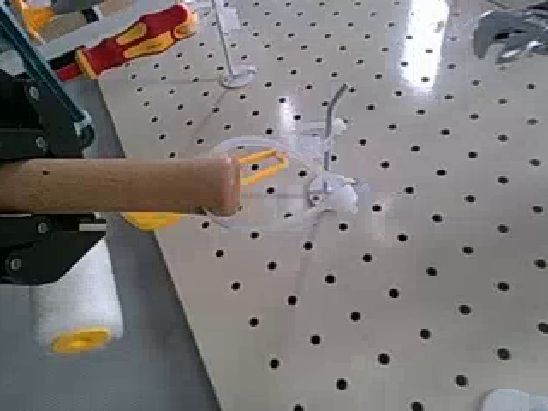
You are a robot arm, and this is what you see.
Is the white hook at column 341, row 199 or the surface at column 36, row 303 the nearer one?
surface at column 36, row 303

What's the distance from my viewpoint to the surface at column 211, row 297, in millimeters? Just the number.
255

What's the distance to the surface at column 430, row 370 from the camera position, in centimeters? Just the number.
21.2

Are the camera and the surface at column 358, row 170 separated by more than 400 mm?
No.

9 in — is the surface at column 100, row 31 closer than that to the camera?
No.

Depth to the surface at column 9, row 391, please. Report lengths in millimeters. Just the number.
268

